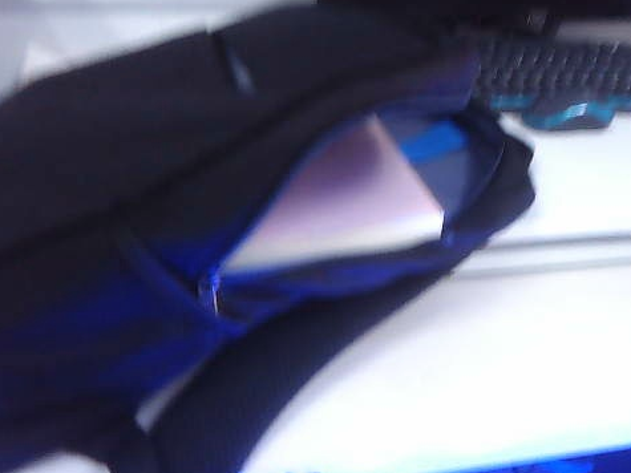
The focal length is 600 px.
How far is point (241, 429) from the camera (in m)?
0.330
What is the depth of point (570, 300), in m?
0.481
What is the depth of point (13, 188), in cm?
33.0
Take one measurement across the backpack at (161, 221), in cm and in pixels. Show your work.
Real span: about 26.8 cm
Opposite edges: (18, 92), (320, 366)
Span in the image = sqrt((320 - 18)^2 + (366 - 92)^2) = 408 px
